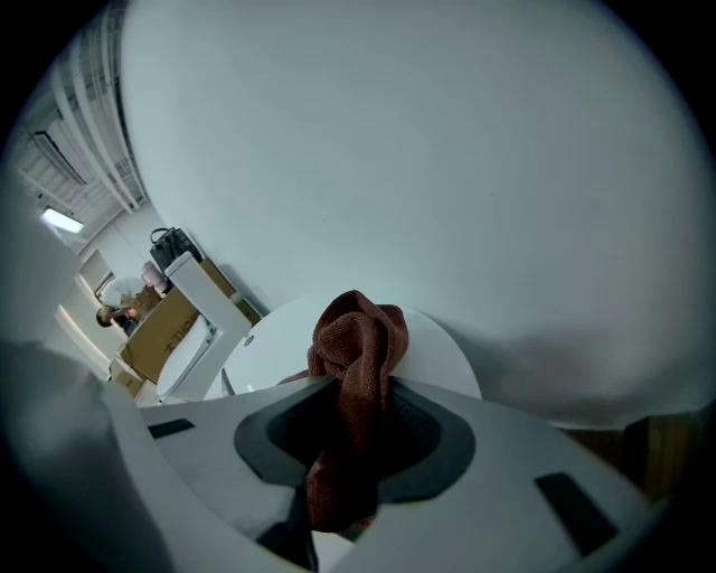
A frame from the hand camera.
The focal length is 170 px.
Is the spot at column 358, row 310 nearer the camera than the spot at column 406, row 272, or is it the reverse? the spot at column 358, row 310
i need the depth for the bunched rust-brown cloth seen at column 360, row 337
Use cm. approximately 10.8 centimeters
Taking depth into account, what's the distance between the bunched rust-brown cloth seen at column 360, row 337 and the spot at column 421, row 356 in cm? approximately 7.4 centimeters
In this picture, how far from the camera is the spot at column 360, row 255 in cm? approximately 18.8 centimeters
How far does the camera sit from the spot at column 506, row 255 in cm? approximately 10.3 centimeters
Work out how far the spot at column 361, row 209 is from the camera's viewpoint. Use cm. approximately 14.6 centimeters
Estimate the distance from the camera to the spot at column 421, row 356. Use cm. approximately 14.5 centimeters
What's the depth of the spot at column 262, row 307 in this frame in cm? approximately 79.5 centimeters
